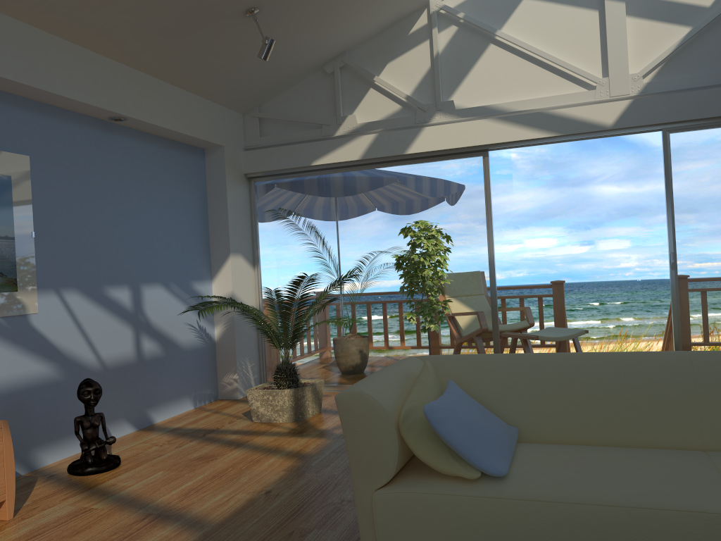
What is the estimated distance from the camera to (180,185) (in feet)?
16.8

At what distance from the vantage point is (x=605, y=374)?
2495mm

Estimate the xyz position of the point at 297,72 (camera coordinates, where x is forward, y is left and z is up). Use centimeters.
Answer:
(540, 54, 171)

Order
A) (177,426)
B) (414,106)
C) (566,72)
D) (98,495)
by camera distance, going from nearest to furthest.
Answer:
1. (98,495)
2. (177,426)
3. (566,72)
4. (414,106)

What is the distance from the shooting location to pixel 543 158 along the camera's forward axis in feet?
36.6

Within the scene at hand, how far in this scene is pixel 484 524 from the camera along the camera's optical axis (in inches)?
76.4

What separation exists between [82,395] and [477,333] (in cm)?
299

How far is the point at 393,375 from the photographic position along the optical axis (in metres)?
2.43

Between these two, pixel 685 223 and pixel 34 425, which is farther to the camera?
pixel 685 223

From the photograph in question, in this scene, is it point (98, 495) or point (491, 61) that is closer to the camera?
point (98, 495)

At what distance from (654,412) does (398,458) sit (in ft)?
3.37

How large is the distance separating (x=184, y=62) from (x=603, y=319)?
877 centimetres

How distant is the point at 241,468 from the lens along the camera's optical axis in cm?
345

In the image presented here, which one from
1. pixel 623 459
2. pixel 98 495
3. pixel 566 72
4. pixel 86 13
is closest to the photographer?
pixel 623 459

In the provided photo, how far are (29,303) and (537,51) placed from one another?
13.1 ft

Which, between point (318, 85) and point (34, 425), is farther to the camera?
point (318, 85)

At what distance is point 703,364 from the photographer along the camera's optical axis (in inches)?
95.0

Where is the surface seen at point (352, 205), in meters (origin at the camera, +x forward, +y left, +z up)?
(5.48, 0.07, 0.57)

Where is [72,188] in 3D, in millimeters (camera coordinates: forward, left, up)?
(4032, 1862, 530)

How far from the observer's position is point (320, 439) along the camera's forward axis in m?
3.95

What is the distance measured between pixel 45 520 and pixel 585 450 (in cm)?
237

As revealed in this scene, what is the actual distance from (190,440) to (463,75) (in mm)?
3493

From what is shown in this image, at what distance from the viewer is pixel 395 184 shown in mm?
5344
